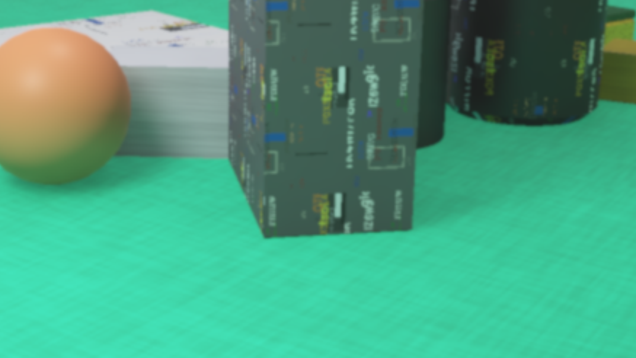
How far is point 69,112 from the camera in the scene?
44.5 cm

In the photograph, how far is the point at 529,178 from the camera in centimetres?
51.0

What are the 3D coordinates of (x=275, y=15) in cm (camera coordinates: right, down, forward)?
(-1.6, -6.2, 40.0)

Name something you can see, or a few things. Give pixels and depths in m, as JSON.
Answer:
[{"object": "ball", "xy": [51, 105], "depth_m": 0.442}, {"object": "box", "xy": [326, 26], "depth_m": 0.406}, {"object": "block", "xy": [176, 101], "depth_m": 0.516}]

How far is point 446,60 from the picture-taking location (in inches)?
21.72

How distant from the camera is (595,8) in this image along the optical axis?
58.1 cm

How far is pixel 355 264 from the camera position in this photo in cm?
40.9

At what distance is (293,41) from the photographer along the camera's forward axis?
1.329ft

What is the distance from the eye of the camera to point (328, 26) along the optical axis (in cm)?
40.6

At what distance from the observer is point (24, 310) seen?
1.187 feet
